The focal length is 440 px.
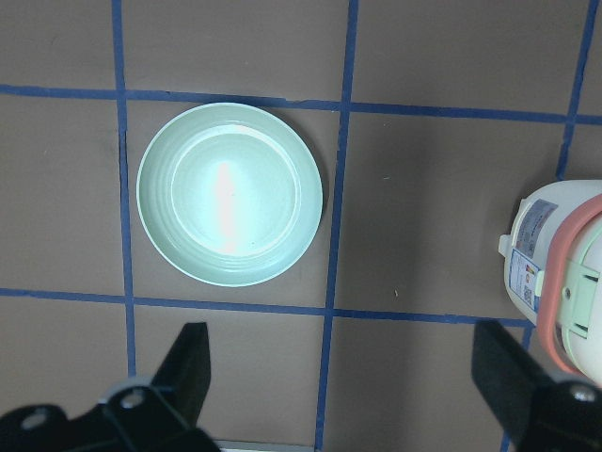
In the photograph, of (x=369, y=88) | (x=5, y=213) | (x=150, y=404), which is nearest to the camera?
(x=150, y=404)

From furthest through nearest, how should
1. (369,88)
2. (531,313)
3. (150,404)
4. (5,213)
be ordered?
(5,213), (369,88), (531,313), (150,404)

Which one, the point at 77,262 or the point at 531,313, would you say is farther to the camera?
the point at 77,262

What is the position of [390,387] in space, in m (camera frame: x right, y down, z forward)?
(0.104, 0.198, 0.530)

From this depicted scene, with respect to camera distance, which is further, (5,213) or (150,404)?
(5,213)

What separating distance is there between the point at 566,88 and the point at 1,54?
2.007ft

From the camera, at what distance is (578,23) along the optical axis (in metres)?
0.45

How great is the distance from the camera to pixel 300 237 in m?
0.49

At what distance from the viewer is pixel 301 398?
0.54 m

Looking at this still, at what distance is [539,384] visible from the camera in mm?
109

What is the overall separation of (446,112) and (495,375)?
1.286 ft

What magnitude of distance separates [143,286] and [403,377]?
33.1 cm

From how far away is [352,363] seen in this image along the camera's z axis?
0.53 metres

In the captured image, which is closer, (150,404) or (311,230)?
(150,404)

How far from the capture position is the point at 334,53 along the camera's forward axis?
46.2 centimetres

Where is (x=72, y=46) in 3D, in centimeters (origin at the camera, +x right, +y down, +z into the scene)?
(-25.0, -19.2, 46.7)

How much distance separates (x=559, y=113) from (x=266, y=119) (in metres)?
0.32

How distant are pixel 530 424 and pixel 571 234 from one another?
11.01 inches

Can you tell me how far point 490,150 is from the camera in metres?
0.48

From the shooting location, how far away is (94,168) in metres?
0.49

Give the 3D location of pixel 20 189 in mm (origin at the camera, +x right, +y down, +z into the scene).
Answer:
(-326, -41, 496)

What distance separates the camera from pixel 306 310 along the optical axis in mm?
515

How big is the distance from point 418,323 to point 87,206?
1.334ft
